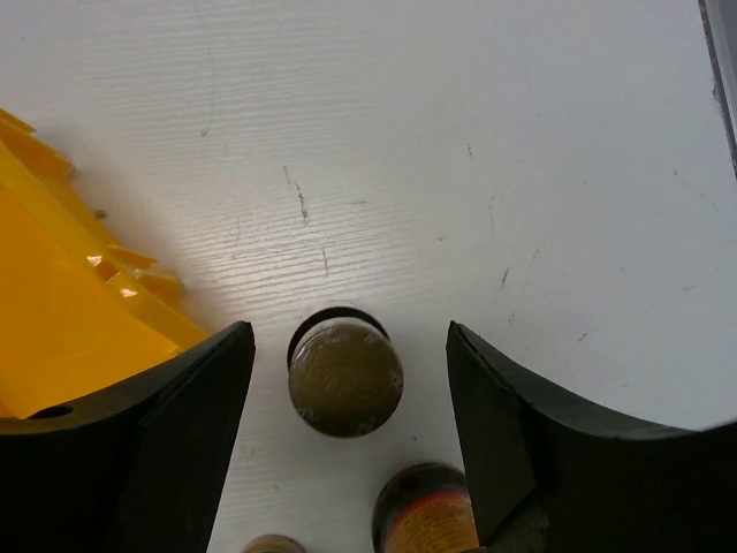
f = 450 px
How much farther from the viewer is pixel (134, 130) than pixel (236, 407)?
12.0 cm.
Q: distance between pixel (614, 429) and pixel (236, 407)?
10.2 cm.
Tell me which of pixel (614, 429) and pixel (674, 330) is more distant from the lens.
Pixel (674, 330).
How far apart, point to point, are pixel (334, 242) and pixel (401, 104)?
9.2 cm.
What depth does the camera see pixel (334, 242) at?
26.0 cm.
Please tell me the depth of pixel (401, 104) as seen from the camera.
26.8 cm.
